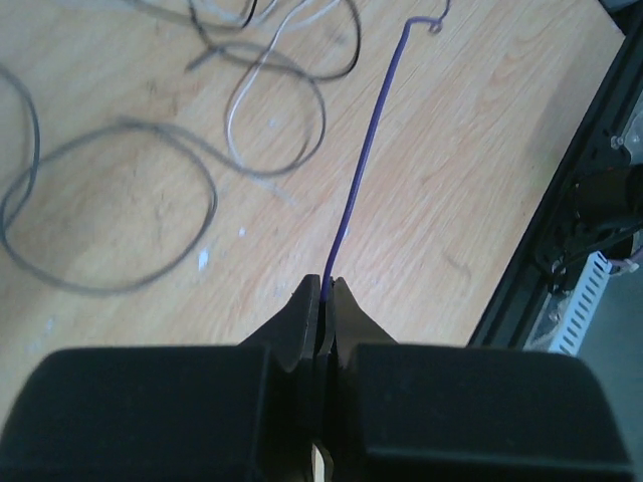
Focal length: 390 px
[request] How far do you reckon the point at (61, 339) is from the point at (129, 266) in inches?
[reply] 2.5 in
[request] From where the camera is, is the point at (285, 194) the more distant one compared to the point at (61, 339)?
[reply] yes
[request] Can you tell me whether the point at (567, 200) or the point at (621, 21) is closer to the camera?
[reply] the point at (567, 200)
